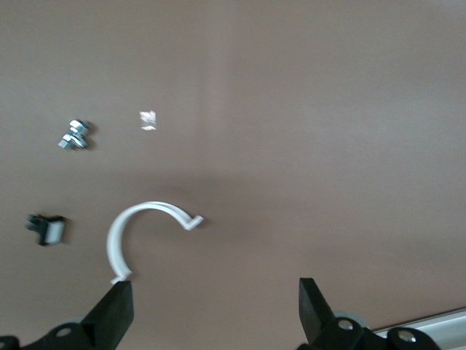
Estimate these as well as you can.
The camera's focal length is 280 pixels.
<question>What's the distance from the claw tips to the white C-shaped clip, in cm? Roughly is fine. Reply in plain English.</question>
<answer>Right now, the white C-shaped clip is 39 centimetres from the gripper tips.</answer>
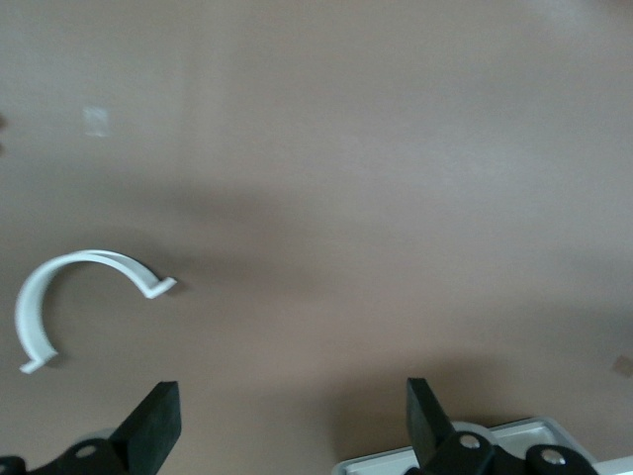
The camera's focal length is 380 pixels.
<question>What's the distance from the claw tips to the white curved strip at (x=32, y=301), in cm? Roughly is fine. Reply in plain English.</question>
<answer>Right now, the white curved strip at (x=32, y=301) is 41 centimetres from the gripper tips.</answer>
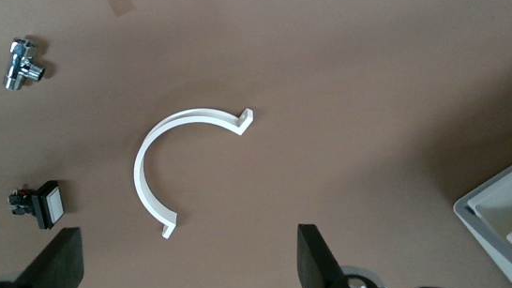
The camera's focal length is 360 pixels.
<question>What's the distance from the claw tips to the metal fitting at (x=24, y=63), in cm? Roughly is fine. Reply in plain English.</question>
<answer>Right now, the metal fitting at (x=24, y=63) is 32 centimetres from the gripper tips.</answer>
